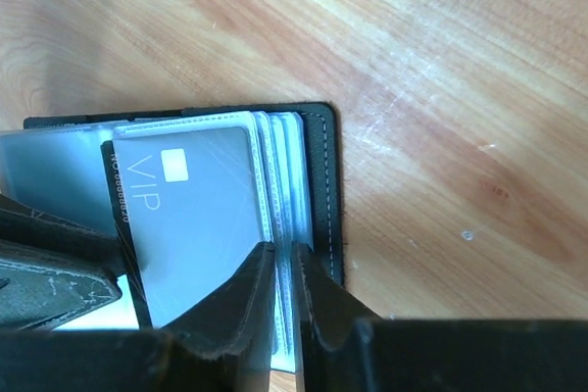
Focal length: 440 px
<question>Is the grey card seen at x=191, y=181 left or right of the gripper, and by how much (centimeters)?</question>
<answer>left: 2.6 cm</answer>
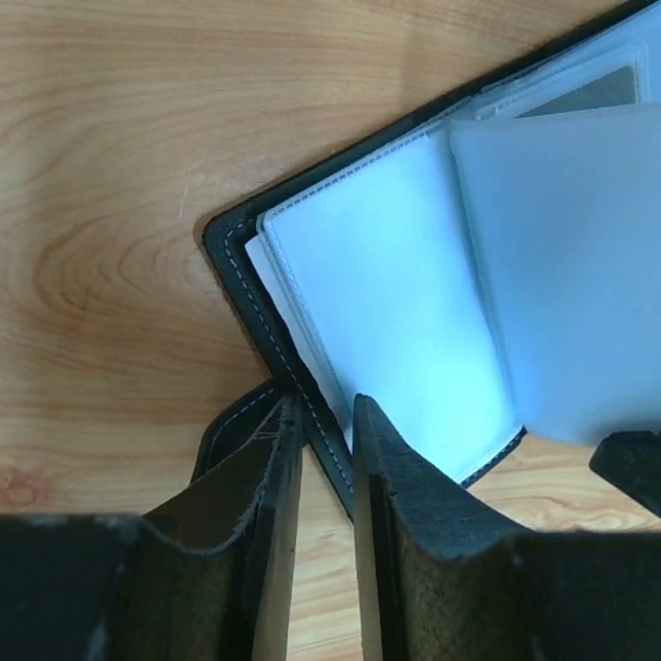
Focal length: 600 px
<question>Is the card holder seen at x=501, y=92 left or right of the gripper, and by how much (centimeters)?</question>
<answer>right: 4.4 cm</answer>
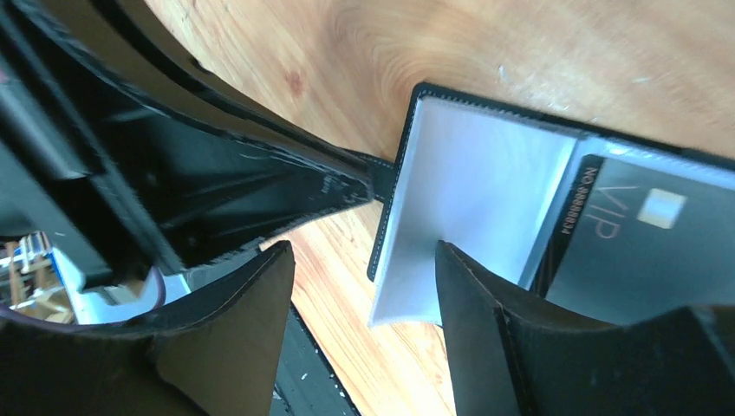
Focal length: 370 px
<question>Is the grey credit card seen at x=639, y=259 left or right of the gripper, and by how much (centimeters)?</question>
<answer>right: 9.4 cm</answer>
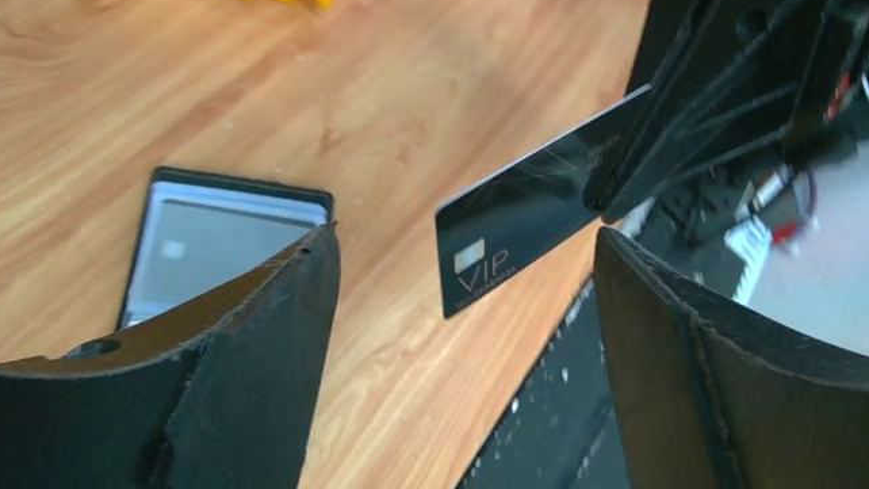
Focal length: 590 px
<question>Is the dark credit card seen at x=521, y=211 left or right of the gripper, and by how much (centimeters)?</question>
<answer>right: 1.7 cm</answer>
